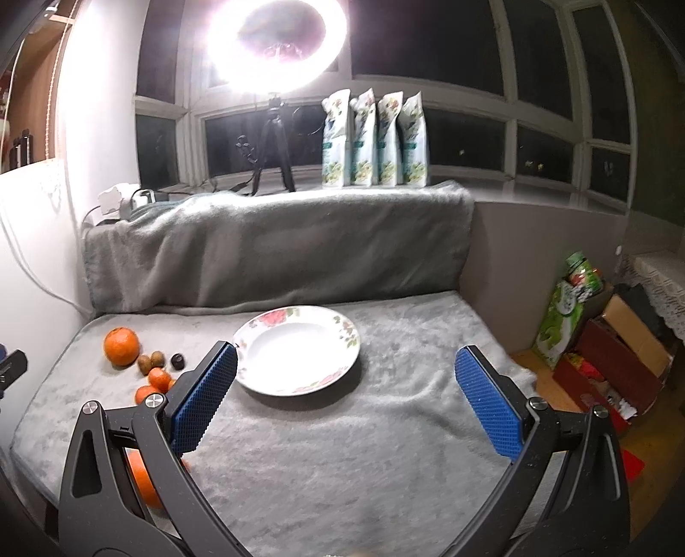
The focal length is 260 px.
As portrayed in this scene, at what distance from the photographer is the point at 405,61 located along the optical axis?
928 mm

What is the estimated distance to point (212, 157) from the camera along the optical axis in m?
1.081

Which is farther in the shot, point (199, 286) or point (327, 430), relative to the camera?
point (199, 286)

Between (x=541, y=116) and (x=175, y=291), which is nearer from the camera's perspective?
(x=175, y=291)

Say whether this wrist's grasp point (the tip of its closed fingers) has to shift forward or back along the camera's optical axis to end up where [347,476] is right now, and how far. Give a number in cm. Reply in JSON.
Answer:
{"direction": "forward", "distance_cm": 6.6}

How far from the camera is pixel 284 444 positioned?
0.229 metres

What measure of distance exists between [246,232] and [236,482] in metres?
0.360

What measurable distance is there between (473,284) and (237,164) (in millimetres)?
1135

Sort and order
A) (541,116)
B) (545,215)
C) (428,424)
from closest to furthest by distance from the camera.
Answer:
(428,424) < (545,215) < (541,116)

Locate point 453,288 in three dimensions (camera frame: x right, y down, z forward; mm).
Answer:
(219, 37, 501)

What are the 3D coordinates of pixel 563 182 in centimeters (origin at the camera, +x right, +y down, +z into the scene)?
(145.1, -58.6, 122.7)

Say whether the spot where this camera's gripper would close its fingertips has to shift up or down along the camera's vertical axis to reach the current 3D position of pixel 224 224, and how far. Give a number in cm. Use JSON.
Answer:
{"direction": "up", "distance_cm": 11.4}

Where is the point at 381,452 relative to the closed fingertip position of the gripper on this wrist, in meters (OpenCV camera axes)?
(0.036, 0.146, 0.089)

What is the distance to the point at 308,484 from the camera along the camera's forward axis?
18.7 centimetres

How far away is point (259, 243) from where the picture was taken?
0.422m

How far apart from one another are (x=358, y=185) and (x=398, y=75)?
82.7 centimetres

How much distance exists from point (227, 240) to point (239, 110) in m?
0.906

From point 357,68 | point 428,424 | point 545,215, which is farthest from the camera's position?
point 357,68

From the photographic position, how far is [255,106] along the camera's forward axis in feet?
3.163

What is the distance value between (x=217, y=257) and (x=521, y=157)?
5.117 feet

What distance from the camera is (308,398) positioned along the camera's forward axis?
0.290 meters

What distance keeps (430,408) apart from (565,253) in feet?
1.901

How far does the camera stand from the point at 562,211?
46.6 cm

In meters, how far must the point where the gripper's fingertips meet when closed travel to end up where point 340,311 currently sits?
0.335

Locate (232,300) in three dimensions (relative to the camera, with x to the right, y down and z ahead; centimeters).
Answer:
(-21.3, 5.8, 47.0)

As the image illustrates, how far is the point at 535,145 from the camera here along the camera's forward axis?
111.9 cm
